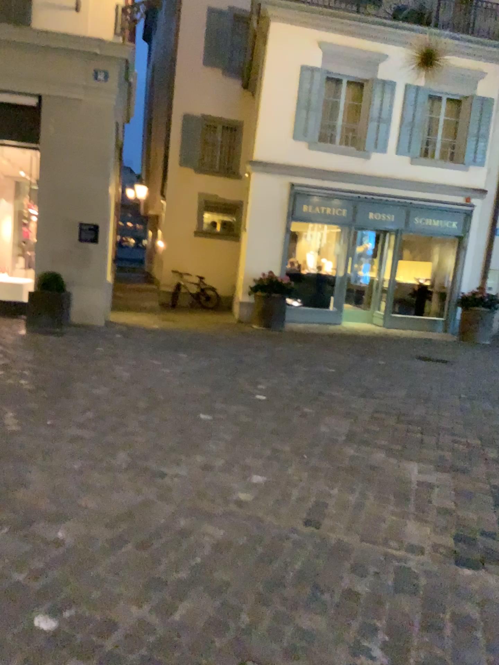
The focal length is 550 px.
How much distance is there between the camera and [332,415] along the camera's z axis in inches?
180

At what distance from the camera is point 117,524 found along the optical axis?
2498 mm

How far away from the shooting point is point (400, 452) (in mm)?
3871

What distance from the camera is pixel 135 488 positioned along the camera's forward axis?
115 inches

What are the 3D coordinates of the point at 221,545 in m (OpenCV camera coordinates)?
(-0.12, 0.97, 2.43)

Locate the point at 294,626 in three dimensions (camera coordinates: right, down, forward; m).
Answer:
(0.16, 1.06, 1.94)

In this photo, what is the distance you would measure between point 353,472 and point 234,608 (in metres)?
1.59

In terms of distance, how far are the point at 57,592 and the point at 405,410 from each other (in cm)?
362

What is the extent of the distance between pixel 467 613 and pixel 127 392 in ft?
10.6

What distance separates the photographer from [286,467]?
3.42m

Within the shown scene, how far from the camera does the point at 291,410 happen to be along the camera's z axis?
4.59 metres

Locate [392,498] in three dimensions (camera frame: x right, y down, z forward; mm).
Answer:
(808, 975, 3098)

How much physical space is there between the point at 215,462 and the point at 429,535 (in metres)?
1.30

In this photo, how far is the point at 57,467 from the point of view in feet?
10.1

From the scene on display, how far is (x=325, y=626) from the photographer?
196 cm

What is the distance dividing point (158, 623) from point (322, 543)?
0.94 m

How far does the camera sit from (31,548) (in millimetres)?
2244
